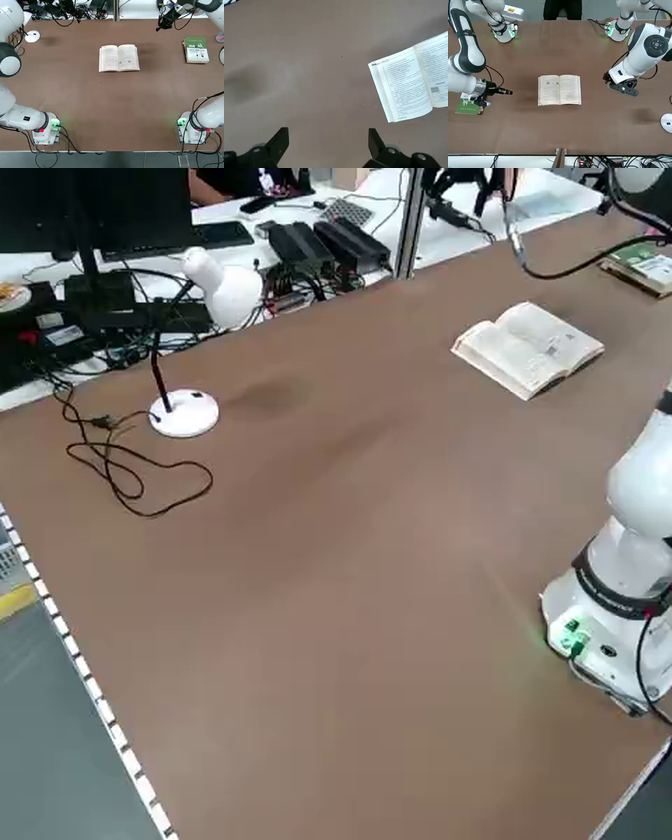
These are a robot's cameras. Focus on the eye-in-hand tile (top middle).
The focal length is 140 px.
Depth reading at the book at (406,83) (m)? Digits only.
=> 0.455
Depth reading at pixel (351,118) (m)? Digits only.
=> 0.515
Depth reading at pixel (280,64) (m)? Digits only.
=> 0.486
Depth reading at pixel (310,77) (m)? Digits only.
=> 0.492
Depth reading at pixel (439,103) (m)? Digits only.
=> 0.476
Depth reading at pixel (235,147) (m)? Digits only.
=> 0.540
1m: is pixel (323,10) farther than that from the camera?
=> No.
